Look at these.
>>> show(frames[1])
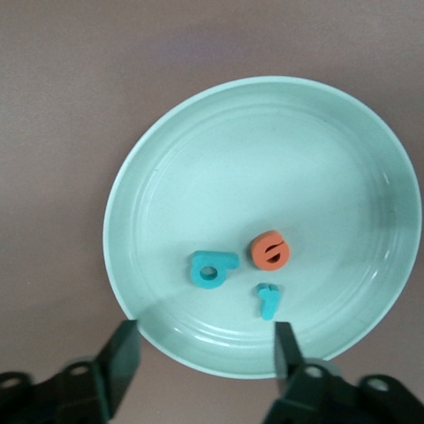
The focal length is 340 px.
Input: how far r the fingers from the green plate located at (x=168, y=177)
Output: 3.9 inches
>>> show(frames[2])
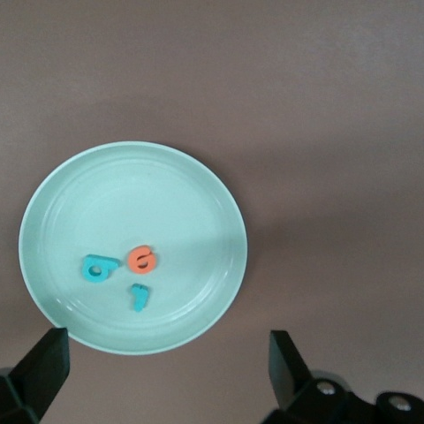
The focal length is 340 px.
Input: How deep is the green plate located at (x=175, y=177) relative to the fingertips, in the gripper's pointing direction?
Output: 6.0 inches
